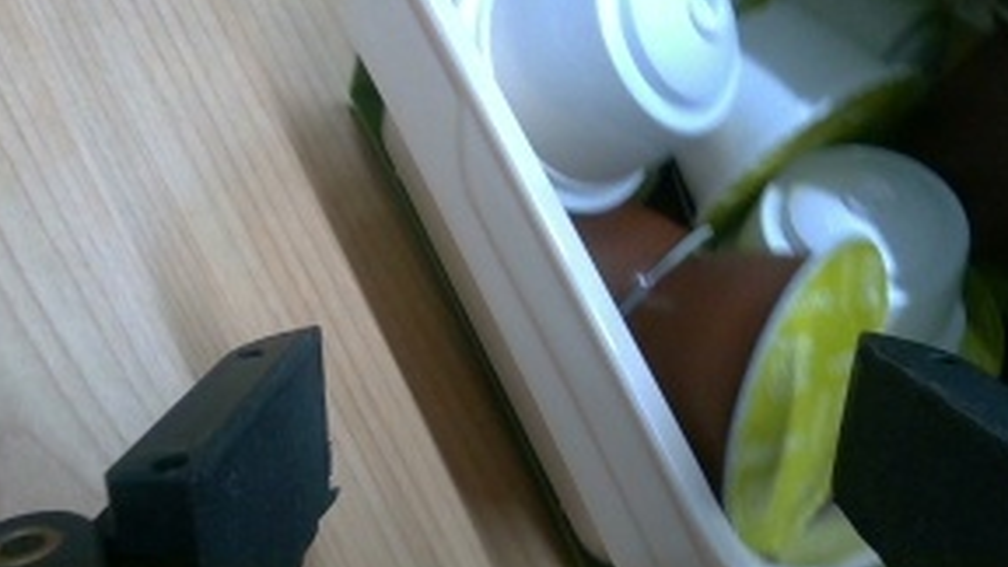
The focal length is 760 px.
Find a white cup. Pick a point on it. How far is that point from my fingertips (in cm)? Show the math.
Where the fingertips would meet: at (566, 390), depth ≈ 11.2 cm
White cup: at (855, 190), depth ≈ 14.2 cm
Ahead = object depth - fingertip depth = 14.2 - 11.2 = 3.0 cm
Right of the fingertips ≈ 5.7 cm
Down from the fingertips ≈ -3.6 cm
Straight-line distance = sqrt(ahead^2 + right^2 + down^2) = sqrt(3.0^2 + 5.7^2 + (-3.6)^2) = 7.4 cm
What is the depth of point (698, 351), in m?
0.118
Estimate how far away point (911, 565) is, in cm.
8.2
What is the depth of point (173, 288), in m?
0.139
